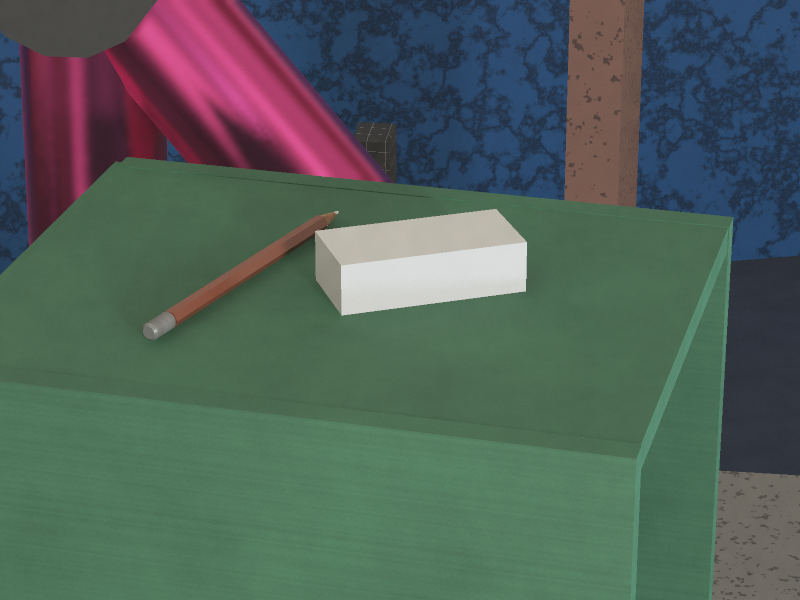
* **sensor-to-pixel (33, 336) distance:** 41 in
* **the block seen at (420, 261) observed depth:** 41 in
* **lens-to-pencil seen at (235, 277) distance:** 42 in
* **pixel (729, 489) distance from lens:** 82 in
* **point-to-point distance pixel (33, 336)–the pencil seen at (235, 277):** 4 in
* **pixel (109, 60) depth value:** 52 in
